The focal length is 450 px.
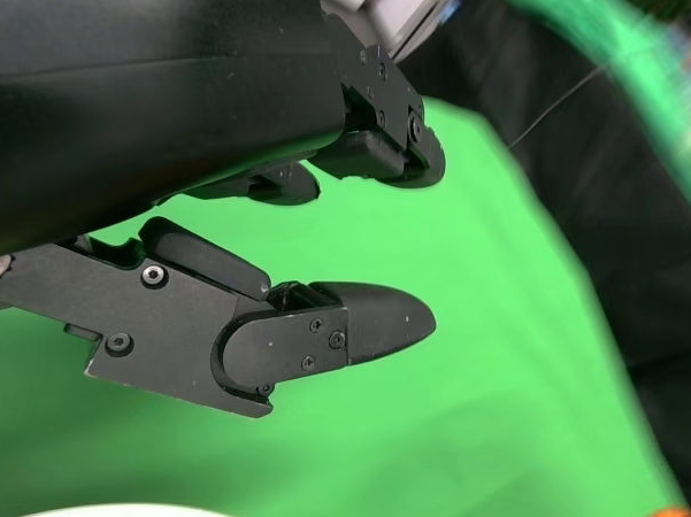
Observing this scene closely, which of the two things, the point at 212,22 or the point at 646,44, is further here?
the point at 646,44

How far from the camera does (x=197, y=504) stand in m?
0.20

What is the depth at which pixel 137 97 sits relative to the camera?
65 mm

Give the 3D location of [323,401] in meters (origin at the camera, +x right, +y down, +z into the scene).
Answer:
(-0.012, 0.081, 0.254)

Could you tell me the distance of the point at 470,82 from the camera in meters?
0.81

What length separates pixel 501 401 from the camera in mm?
329

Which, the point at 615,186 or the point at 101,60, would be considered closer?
the point at 101,60

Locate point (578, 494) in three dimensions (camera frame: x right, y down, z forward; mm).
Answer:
(172, 174, 324)

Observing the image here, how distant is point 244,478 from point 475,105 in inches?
29.96

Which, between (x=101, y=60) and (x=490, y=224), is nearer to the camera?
(x=101, y=60)

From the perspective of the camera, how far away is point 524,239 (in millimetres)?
453

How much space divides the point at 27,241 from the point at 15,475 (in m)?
0.16

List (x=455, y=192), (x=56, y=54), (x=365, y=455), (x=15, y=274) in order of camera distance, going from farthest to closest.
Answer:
(x=455, y=192) → (x=365, y=455) → (x=15, y=274) → (x=56, y=54)

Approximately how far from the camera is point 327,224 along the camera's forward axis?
0.32 metres

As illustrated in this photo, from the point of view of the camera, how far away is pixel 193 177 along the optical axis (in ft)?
0.26

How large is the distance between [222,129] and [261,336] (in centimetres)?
5.0

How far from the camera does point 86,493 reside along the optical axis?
182mm

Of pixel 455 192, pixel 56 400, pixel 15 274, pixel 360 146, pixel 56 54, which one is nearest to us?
pixel 56 54

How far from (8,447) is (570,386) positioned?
0.39 m

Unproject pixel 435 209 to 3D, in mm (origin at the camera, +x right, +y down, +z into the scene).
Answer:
(78, -42, 391)

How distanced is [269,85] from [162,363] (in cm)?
6.2

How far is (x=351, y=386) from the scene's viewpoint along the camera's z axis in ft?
0.88
